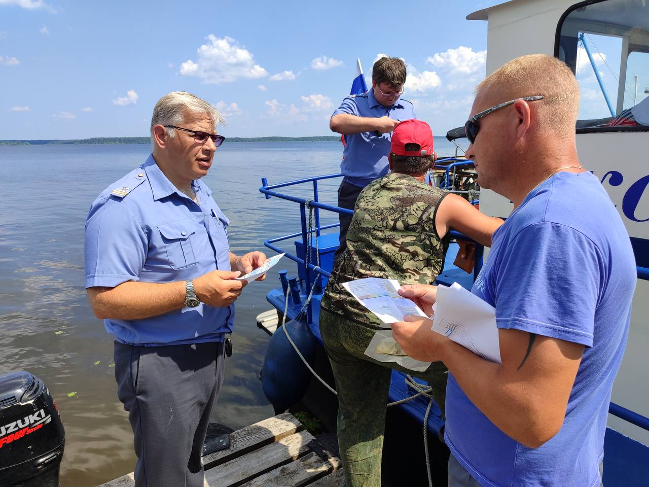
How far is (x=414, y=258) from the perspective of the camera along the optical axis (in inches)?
79.7

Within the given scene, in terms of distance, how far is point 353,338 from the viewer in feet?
6.64

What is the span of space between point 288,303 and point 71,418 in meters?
2.95

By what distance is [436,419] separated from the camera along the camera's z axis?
8.55 ft

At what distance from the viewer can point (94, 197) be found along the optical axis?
890 inches

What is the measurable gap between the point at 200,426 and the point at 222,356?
40 cm

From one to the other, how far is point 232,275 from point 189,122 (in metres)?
0.74

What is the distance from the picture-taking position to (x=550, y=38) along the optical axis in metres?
2.72

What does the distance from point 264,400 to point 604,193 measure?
5.17m

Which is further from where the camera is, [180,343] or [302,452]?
[302,452]

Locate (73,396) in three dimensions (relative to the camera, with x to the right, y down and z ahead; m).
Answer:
(-3.15, 1.93, 5.50)

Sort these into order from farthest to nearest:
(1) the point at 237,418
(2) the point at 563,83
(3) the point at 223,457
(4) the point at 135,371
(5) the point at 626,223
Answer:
(1) the point at 237,418 → (3) the point at 223,457 → (5) the point at 626,223 → (4) the point at 135,371 → (2) the point at 563,83

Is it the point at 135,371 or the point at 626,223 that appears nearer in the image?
the point at 135,371

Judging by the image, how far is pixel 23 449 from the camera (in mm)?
2189

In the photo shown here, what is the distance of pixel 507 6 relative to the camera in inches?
115

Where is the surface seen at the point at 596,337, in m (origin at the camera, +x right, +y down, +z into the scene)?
(0.63, 0.22, 1.01)

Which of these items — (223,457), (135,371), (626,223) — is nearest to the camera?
(135,371)

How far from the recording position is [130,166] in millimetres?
50062

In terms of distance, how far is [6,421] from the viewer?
217cm

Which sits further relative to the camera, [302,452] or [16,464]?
[302,452]

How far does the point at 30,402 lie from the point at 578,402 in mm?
2487

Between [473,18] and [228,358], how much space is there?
17.3 feet

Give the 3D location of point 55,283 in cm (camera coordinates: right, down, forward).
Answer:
(-612, 92, 995)
